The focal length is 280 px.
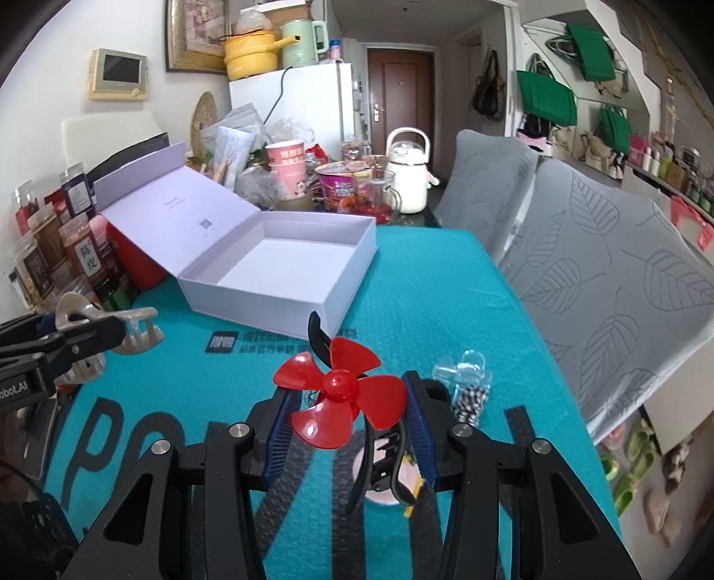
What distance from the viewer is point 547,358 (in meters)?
0.247

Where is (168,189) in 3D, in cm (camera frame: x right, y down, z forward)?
(-33.4, -21.1, 39.0)

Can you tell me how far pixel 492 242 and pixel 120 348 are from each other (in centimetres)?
77.1

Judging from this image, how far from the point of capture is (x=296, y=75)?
2.551 ft

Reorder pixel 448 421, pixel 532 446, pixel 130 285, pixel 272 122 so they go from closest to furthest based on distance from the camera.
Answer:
pixel 532 446
pixel 448 421
pixel 130 285
pixel 272 122

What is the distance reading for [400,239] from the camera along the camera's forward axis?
468 millimetres

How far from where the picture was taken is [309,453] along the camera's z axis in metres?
0.205

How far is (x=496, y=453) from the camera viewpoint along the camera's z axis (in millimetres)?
63

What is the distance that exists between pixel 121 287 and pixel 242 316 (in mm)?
272

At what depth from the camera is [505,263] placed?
499 mm

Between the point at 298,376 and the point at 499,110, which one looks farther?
the point at 499,110

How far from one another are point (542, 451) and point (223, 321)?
0.359m

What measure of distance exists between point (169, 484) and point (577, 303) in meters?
0.498

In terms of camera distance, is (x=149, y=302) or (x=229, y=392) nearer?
(x=229, y=392)

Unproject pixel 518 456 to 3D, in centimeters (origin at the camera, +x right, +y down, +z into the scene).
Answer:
(5.2, 4.7, 6.4)

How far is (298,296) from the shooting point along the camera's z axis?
36.3 centimetres

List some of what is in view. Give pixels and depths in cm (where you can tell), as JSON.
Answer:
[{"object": "red propeller", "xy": [342, 386], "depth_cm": 10.3}, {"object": "black hair clip", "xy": [379, 450]}]

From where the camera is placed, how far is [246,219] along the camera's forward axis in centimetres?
44.4
